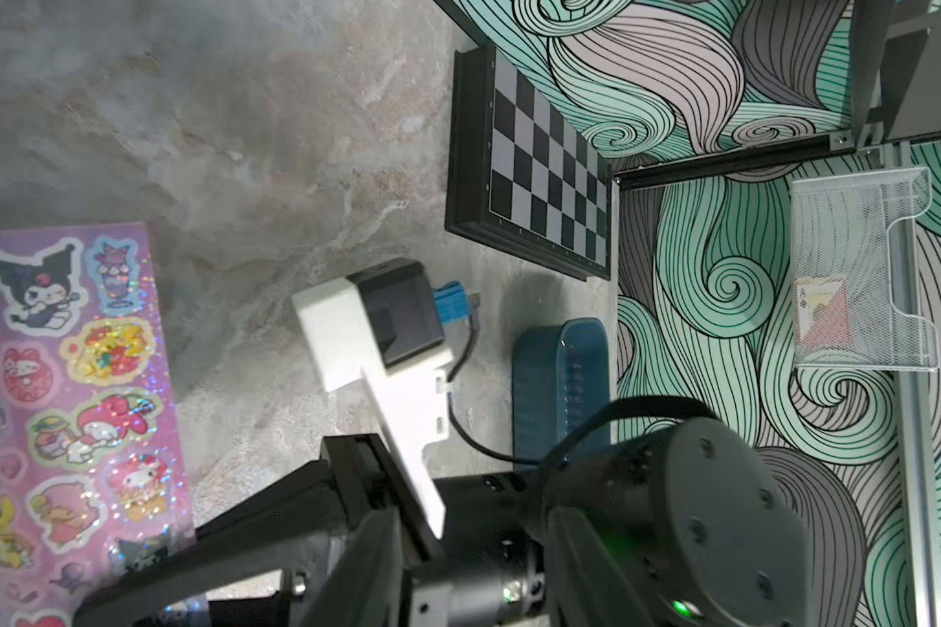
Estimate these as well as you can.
- Compared with the jaws, is the pink sticker sheet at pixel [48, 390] on the left or the right?
- left
- Tell me whether the jaws would still fall short of the pink sticker sheet once pushed 2.1 centimeters along their axis. (yes/no)
- yes
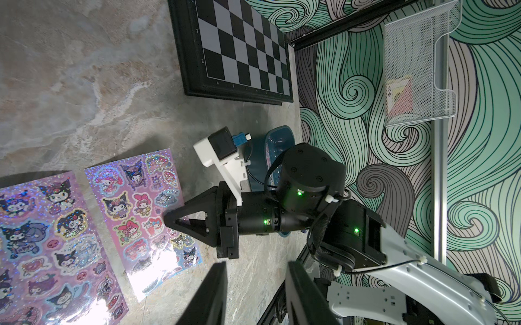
- Compared with the jaws, is the chessboard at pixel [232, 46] on the left or the right?
- left
- Tell me whether the jaws would still fall short of the chessboard once pushed 20 centimeters along their axis. (yes/no)
- yes
